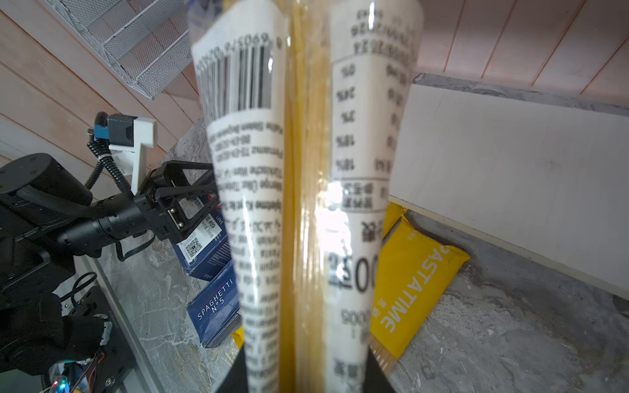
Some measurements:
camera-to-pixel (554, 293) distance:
0.257 m
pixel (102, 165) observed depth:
0.275 m
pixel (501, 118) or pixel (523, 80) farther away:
pixel (523, 80)
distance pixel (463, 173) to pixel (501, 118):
0.100 m
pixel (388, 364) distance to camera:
0.259 m
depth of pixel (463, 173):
0.282 m
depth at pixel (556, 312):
0.250 m
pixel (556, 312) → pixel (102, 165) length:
0.564 m
